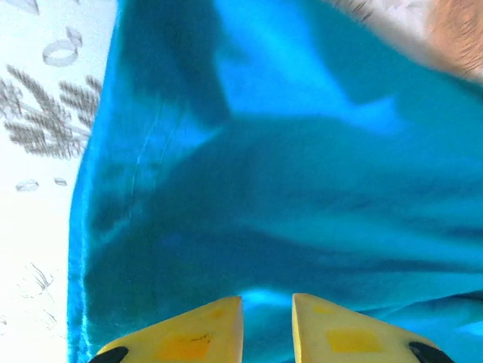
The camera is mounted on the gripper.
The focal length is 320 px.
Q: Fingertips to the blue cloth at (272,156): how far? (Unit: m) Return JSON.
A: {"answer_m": 0.05}
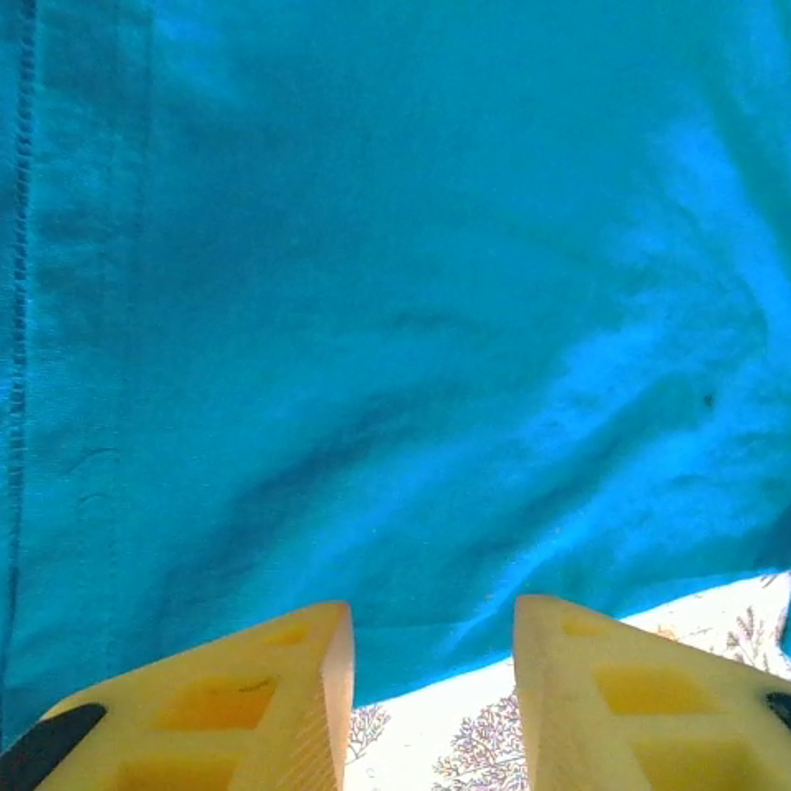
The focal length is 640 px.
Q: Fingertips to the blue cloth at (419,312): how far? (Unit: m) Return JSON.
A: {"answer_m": 0.10}
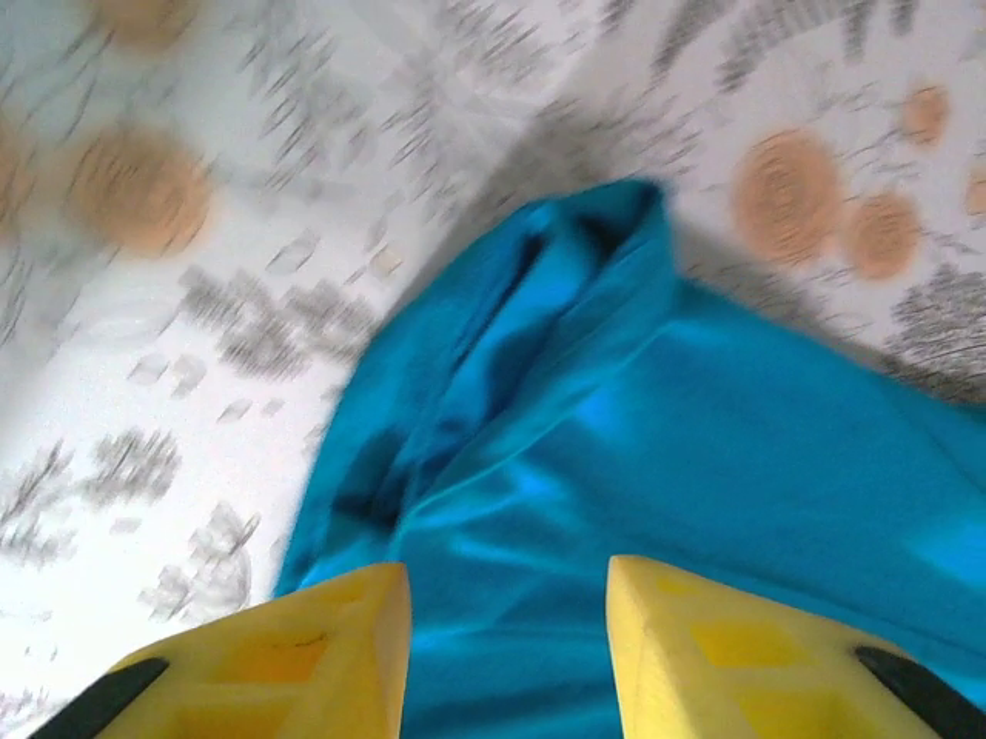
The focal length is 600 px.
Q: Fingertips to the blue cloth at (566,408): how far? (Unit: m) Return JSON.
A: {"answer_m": 0.06}
